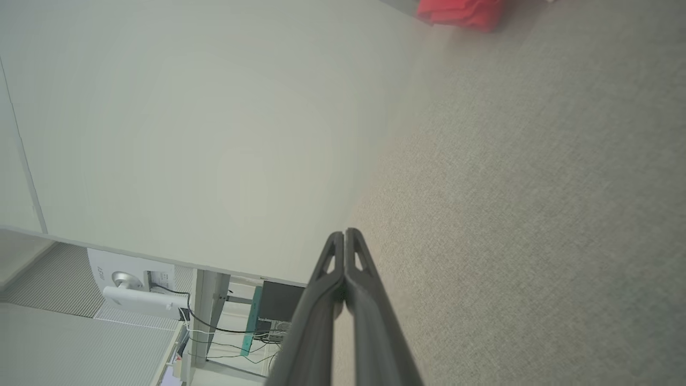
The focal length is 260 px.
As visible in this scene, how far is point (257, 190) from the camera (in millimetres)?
848

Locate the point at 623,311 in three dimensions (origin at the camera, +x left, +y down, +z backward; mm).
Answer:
(-128, 44, -115)

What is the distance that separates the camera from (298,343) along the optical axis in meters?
0.060

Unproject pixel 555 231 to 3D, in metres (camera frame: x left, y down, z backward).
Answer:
(-0.119, 0.009, -0.146)

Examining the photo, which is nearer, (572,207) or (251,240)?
(572,207)

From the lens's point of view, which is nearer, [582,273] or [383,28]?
[582,273]

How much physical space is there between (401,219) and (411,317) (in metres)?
0.106

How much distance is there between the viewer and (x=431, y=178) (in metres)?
0.264

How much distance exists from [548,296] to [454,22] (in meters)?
0.241

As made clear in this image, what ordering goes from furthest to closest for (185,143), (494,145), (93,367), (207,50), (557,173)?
1. (93,367)
2. (185,143)
3. (207,50)
4. (494,145)
5. (557,173)

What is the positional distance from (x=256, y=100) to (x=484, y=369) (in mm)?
744

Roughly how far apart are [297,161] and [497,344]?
725mm

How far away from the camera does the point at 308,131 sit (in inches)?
29.84

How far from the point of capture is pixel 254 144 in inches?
30.15

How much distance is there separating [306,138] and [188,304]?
93.6 cm

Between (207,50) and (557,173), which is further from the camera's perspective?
(207,50)

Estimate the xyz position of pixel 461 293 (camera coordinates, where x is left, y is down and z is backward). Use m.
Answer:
(-0.088, 0.058, -0.196)

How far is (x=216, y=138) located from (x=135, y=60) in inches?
9.69

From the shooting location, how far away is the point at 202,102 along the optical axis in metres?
0.692

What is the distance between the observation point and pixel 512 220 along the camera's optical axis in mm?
171

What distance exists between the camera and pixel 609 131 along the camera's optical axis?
13.0 cm

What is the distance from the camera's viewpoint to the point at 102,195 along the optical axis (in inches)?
31.42

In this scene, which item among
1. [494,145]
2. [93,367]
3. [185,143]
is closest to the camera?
[494,145]
